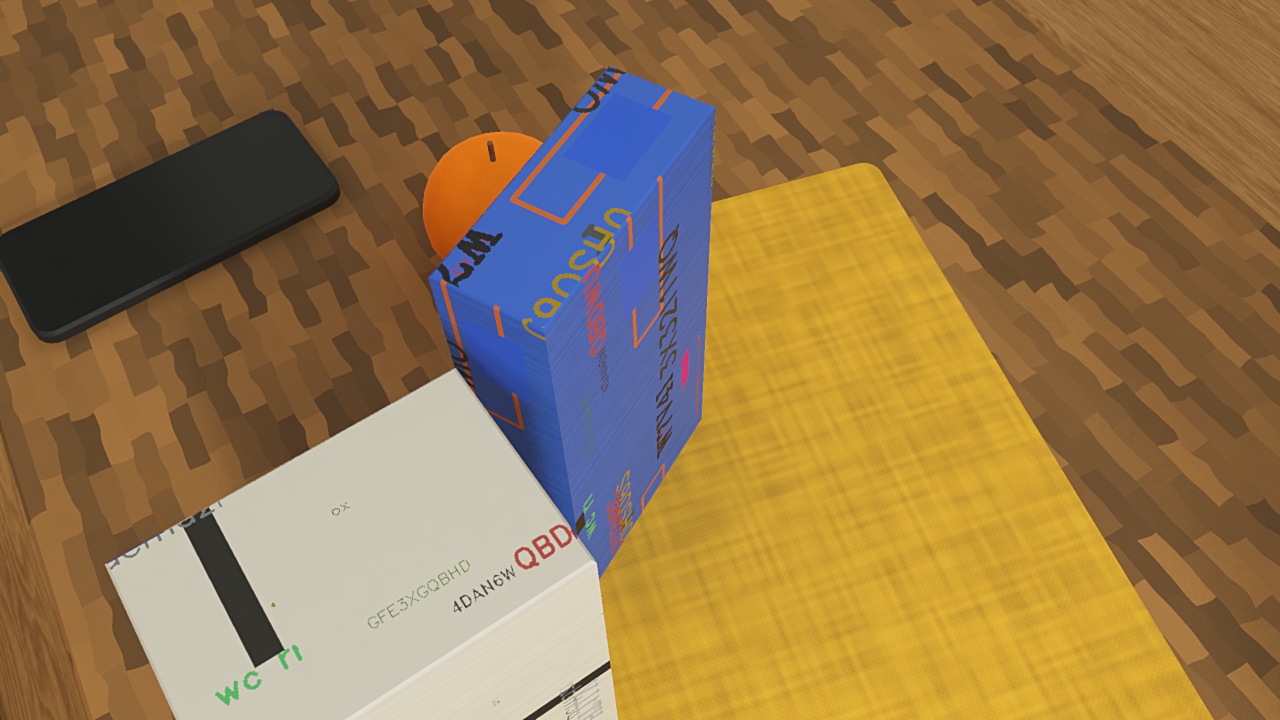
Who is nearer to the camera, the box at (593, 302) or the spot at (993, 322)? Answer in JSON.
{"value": "box at (593, 302)"}
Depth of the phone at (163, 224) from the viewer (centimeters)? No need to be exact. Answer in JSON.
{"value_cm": 53}
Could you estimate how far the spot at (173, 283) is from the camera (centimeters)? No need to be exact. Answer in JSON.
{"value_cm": 52}
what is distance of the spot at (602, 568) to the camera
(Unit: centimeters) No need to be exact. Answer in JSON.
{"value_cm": 43}
